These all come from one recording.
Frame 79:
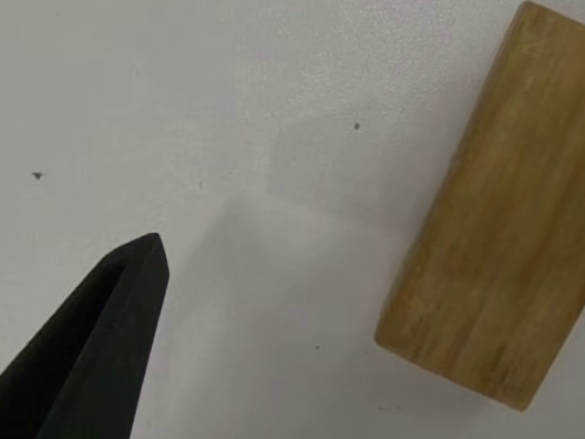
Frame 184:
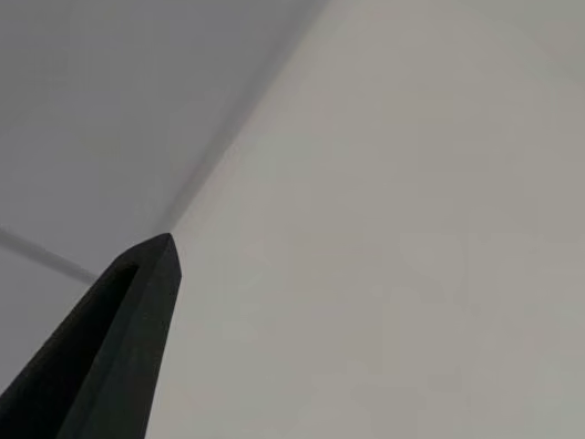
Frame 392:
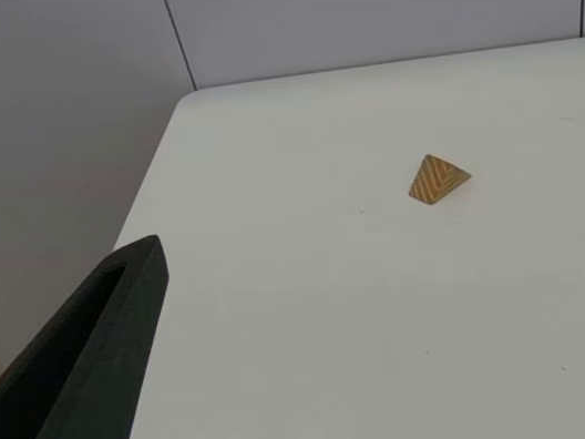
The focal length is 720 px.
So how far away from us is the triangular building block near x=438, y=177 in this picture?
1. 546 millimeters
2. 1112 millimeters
1.
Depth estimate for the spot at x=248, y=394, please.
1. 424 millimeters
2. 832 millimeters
1.
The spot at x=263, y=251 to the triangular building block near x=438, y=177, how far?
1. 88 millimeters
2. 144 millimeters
2.
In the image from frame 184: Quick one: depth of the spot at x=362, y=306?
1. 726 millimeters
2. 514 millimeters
2.
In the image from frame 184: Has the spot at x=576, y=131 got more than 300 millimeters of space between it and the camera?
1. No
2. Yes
2.
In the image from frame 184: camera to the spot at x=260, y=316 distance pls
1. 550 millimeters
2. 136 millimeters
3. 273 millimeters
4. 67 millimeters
1.
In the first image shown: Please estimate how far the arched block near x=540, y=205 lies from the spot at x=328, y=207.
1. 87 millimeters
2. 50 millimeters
2.
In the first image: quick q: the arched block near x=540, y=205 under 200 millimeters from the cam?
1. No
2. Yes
2.
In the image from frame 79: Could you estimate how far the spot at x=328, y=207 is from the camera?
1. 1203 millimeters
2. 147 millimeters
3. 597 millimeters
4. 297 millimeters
2.
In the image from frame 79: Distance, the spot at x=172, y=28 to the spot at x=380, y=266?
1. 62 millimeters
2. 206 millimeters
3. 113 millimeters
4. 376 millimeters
1.
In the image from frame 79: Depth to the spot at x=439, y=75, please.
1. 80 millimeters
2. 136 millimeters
2.
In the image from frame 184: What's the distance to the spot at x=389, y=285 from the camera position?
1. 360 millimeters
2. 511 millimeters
2.
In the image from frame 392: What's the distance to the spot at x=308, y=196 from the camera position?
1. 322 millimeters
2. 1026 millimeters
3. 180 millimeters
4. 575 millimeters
4.
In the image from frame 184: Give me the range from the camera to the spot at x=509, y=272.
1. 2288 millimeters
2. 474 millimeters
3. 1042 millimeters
2.
